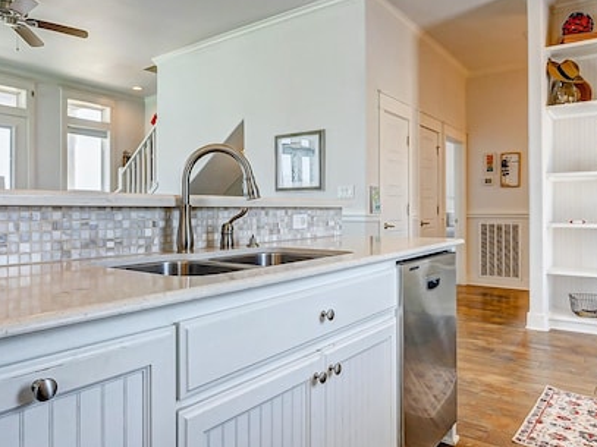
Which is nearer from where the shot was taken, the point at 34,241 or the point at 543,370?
the point at 34,241

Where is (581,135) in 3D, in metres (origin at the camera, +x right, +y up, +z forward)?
(2.48, 0.77, 4.09)

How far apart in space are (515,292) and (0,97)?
730 cm

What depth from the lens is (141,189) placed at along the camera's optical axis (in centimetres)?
642

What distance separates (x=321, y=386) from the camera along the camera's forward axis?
3.89ft

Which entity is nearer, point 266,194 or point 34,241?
point 34,241

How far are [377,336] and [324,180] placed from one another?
2854 millimetres

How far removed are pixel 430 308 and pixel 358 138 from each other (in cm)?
247

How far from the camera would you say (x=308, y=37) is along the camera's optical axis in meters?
4.32

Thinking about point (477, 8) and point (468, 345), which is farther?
point (477, 8)

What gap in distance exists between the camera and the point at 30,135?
646cm

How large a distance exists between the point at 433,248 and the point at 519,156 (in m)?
4.94

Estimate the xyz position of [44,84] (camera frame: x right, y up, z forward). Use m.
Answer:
(-3.68, 2.02, 6.62)

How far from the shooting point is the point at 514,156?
6.04m

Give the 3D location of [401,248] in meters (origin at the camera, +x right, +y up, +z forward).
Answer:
(0.37, -0.09, 1.67)

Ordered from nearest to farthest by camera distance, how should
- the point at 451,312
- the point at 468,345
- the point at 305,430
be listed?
the point at 305,430
the point at 451,312
the point at 468,345

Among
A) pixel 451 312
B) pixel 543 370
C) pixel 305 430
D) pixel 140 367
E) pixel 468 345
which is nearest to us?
pixel 140 367

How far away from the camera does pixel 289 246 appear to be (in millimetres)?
1881

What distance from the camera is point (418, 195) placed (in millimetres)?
5072

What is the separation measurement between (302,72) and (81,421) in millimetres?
4053

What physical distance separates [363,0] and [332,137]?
45.8 inches

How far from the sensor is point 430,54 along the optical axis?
209 inches

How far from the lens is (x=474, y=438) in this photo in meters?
2.09
